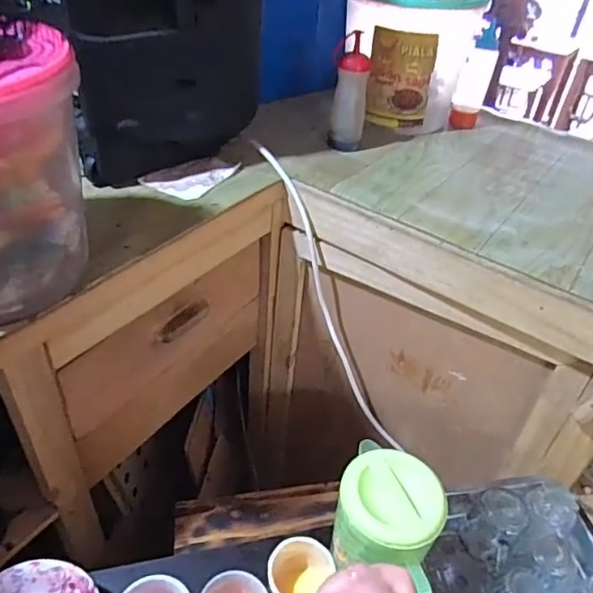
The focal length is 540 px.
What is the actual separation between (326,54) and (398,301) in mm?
566

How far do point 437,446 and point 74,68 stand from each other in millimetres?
799

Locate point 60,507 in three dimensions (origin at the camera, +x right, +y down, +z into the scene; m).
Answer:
(-0.324, 0.289, 0.740)

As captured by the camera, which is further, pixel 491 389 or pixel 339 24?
pixel 339 24

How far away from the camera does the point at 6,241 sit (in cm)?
51.3

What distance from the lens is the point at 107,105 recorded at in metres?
0.723

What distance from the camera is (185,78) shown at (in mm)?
756

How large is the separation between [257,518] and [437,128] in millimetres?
790

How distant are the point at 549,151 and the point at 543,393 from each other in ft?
1.550

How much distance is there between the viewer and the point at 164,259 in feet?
2.318

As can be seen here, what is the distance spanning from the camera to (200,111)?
79.4 centimetres

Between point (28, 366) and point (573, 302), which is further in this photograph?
point (573, 302)

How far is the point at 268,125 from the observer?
3.319ft

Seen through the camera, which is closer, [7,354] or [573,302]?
[7,354]

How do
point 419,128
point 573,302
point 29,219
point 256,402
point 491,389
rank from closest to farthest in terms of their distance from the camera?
point 29,219
point 573,302
point 491,389
point 419,128
point 256,402

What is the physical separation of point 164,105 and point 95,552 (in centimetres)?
68.0

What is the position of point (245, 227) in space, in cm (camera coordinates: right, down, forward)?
(-7.8, -10.6, 82.7)

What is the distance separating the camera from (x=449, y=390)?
2.924 ft

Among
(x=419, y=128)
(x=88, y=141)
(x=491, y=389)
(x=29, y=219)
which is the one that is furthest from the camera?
(x=419, y=128)

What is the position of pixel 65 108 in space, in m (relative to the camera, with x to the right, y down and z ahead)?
(-0.222, -0.181, 0.519)

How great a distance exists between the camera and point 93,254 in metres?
0.653

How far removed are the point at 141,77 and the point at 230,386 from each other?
2.041ft

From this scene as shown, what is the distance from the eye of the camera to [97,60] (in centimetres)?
68.4
